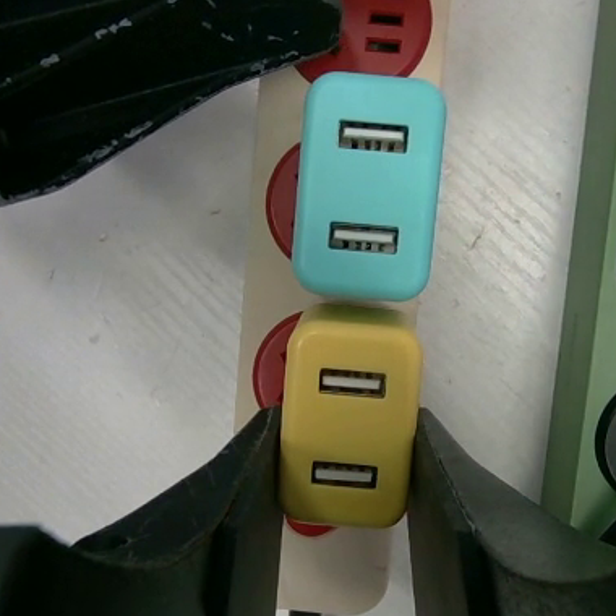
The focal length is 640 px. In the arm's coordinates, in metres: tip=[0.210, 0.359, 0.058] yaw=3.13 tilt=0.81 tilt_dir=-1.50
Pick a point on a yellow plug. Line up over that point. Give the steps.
Yellow plug: pixel (355, 357)
Going straight down, the gripper lands at: (345, 423)
Gap right in the picture ≈ 0.005 m
Gap up in the picture ≈ 0.018 m
Picture right, in the arm's axes = (cos(yaw), sin(yaw)) = (cos(3.13), sin(3.13)) = (-1.000, 0.012)
Picture up, in the arm's axes = (-sin(yaw), cos(yaw)) = (-0.012, -1.000)
Move = gap right · picture right + gap up · picture up = 0.005 · (-1.000, 0.012) + 0.018 · (-0.012, -1.000) = (-0.005, -0.018) m
Goal = tip + move = (0.210, 0.359) + (-0.005, -0.018) = (0.205, 0.341) m
Distance to move = √((-0.005)² + (-0.018)²) = 0.019 m
Lined up before the move (within 0.02 m)? 0.019 < 0.02, so yes
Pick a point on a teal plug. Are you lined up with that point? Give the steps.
Teal plug: pixel (373, 127)
Going straight down, the gripper lands at: (345, 423)
Gap right in the picture ≈ 0.008 m
Gap up in the picture ≈ 0.060 m
Picture right, in the arm's axes = (cos(yaw), sin(yaw)) = (cos(3.13), sin(3.13)) = (-1.000, 0.012)
Picture up, in the arm's axes = (-sin(yaw), cos(yaw)) = (-0.012, -1.000)
Move = gap right · picture right + gap up · picture up = 0.008 · (-1.000, 0.012) + 0.060 · (-0.012, -1.000) = (-0.009, -0.060) m
Goal = tip + move = (0.210, 0.359) + (-0.009, -0.060) = (0.201, 0.299) m
Distance to move = √((-0.009)² + (-0.060)²) = 0.061 m
Lined up (within 0.02 m)? 0.061 ≥ 0.02, so no
